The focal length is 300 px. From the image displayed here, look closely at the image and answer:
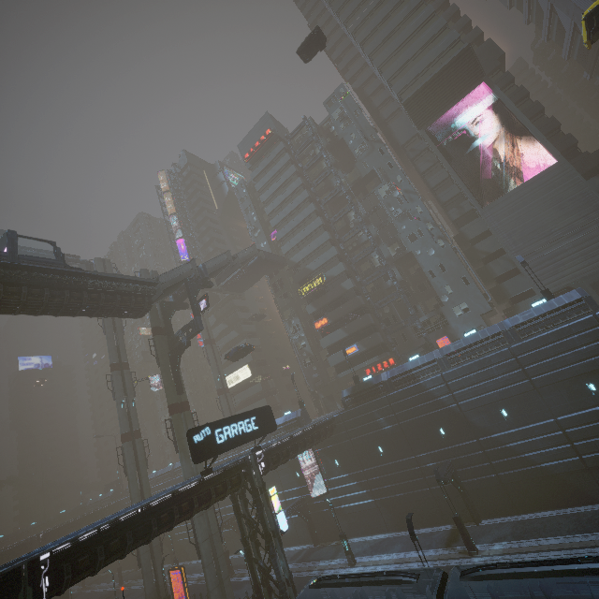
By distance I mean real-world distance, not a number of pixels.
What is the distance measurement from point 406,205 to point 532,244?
1648cm

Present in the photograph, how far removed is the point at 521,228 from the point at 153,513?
1699 inches

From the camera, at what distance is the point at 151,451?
255 ft

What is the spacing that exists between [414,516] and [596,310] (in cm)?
2376

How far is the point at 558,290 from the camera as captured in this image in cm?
3222

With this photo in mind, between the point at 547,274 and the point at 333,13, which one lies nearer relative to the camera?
the point at 547,274

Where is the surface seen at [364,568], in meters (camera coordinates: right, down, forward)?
(5.55, 22.95, 25.55)

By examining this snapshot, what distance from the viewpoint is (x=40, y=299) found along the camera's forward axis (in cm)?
2295

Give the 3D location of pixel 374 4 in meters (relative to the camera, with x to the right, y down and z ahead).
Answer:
(11.22, -43.97, 44.59)

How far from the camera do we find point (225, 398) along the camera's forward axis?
163ft

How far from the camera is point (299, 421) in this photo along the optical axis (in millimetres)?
37312

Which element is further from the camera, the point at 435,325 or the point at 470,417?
the point at 435,325

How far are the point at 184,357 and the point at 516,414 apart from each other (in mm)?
72876

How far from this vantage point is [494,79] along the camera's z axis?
133 ft

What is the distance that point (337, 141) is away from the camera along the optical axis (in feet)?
170

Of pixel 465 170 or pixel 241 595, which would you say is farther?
pixel 465 170

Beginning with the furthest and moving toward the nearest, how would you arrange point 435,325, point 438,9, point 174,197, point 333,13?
point 174,197
point 333,13
point 438,9
point 435,325

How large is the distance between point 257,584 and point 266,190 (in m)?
54.6

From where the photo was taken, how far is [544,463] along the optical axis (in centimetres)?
2345

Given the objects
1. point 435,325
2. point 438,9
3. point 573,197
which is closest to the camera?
point 573,197

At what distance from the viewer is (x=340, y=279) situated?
46.3m

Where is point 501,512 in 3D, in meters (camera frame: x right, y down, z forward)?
(16.72, 17.65, 24.83)

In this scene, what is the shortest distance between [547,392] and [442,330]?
1645 centimetres
